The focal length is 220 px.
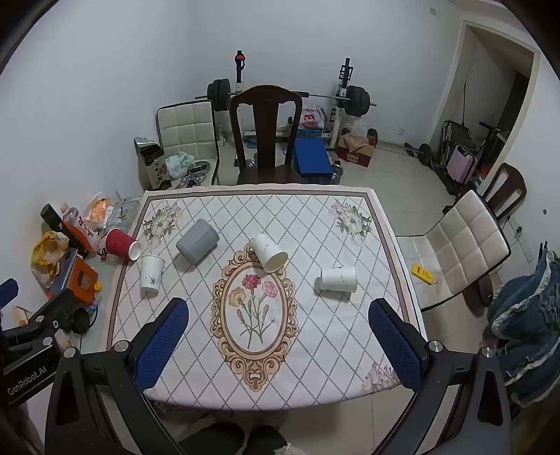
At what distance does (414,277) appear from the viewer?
0.894m

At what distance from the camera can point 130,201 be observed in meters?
0.695

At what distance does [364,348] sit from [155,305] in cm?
55.6

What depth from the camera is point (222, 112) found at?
1892 millimetres

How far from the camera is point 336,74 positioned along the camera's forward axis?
1705mm

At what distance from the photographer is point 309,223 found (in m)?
0.678

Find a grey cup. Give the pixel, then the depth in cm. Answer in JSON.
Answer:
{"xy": [198, 240], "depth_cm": 54.1}

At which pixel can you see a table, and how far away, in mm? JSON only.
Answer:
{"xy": [350, 350], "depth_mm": 454}

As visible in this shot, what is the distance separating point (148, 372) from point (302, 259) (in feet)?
1.808

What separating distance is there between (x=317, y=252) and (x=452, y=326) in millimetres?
1361

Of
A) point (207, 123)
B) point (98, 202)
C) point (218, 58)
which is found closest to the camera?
point (98, 202)

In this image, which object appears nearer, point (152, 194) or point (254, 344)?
point (254, 344)

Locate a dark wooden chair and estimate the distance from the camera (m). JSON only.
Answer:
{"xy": [265, 133], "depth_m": 1.192}

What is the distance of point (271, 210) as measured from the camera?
0.703m

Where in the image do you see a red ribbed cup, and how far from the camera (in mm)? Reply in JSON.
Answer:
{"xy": [123, 244], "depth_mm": 523}

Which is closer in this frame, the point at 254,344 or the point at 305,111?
the point at 254,344

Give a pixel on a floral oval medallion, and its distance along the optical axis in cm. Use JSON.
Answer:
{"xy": [254, 315], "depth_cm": 50.2}

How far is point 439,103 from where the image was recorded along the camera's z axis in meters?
1.806

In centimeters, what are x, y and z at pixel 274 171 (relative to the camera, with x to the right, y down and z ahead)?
(-2.9, -42.8, 135.0)

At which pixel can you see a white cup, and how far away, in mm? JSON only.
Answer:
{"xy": [270, 253], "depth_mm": 531}

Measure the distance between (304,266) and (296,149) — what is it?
1.451 m

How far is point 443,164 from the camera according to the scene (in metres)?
2.166

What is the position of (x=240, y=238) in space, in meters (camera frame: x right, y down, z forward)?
(-0.112, 0.002, 0.635)
